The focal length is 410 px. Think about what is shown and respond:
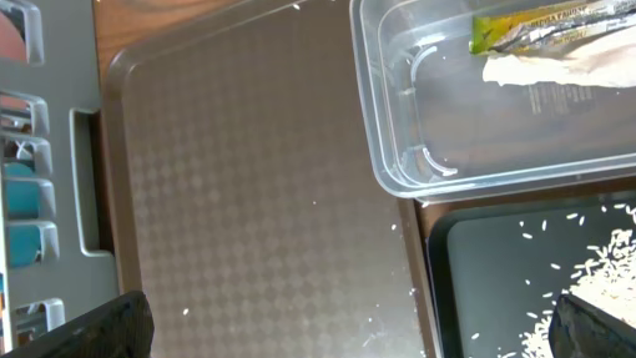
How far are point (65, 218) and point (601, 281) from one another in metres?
0.455

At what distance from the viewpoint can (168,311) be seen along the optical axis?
0.404m

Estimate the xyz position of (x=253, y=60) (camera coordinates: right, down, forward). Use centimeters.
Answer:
(-5.9, -11.0, 38.0)

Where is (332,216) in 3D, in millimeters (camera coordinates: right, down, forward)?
(13, 32, 342)

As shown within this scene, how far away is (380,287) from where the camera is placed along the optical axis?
0.322 m

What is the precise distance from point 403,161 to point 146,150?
11.54 inches

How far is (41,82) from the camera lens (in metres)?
0.402

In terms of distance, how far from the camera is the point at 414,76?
1.036 ft

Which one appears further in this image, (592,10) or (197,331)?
(197,331)

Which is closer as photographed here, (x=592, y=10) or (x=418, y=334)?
(x=592, y=10)

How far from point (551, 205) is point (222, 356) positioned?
31.0cm

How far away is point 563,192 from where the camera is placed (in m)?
0.274

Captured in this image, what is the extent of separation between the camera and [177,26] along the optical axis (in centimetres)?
41.3

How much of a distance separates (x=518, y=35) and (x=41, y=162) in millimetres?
420

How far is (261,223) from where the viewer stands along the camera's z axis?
37.0cm

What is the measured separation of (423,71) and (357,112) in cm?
6.2

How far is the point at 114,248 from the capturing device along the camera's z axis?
0.432 meters

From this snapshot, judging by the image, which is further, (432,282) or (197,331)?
(197,331)

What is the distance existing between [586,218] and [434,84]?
146mm

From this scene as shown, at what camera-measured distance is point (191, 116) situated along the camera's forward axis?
0.405m

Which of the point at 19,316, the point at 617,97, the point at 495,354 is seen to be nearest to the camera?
the point at 617,97

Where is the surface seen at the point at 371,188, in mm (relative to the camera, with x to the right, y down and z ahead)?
(44, 8, 330)

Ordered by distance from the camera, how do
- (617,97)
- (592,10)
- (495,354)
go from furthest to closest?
(495,354) → (617,97) → (592,10)
